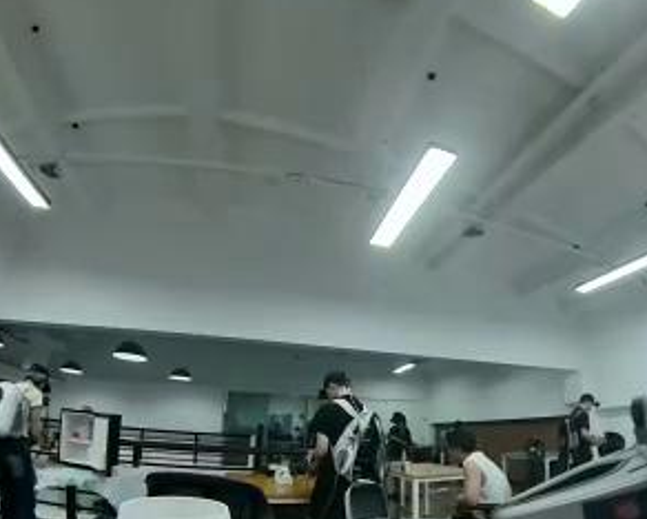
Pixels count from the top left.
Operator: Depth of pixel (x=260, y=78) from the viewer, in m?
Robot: 2.77
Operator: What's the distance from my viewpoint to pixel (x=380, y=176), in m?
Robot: 3.47
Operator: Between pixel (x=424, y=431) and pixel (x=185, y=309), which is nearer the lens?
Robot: pixel (x=185, y=309)
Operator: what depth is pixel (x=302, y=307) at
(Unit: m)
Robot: 3.87
